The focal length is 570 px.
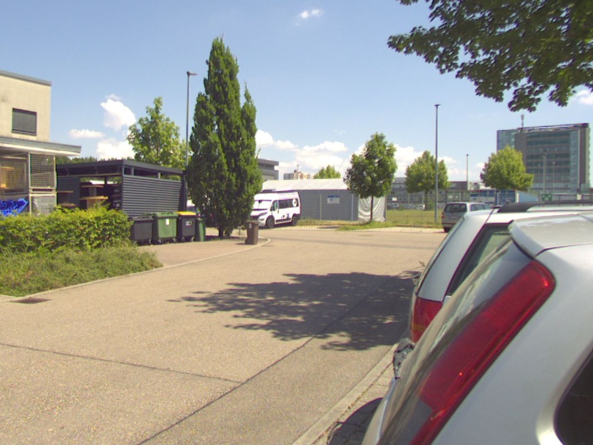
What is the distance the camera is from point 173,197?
2569 cm

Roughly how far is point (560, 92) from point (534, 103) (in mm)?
598

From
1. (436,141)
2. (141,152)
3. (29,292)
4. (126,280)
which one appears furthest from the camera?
(436,141)

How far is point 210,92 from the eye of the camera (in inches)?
1043

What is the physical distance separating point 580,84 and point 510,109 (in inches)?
56.9

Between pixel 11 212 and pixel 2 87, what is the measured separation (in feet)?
64.3

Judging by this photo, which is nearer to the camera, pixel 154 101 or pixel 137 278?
pixel 137 278

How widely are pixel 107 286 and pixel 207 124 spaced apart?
15.9 meters

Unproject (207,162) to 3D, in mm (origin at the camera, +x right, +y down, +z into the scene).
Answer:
(-4038, -2660, 25700)

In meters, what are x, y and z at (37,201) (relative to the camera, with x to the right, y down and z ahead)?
(-6.35, -0.48, 13.27)

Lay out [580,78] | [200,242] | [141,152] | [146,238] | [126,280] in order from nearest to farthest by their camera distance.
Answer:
[580,78], [126,280], [146,238], [200,242], [141,152]

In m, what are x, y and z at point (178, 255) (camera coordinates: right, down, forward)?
(-3.99, 1.09, 19.04)

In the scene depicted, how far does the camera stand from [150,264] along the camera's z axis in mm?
14086

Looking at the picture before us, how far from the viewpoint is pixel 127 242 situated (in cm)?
1462

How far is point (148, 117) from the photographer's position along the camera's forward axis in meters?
32.8

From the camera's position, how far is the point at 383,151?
3938cm

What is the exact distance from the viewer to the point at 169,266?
15028mm

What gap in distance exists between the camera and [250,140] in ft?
87.5

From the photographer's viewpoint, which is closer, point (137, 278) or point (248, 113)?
point (137, 278)

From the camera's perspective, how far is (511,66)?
36.4 ft

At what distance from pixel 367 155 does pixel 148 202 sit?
60.4ft

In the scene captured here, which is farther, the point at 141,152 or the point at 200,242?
the point at 141,152

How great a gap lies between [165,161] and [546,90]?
79.2 feet
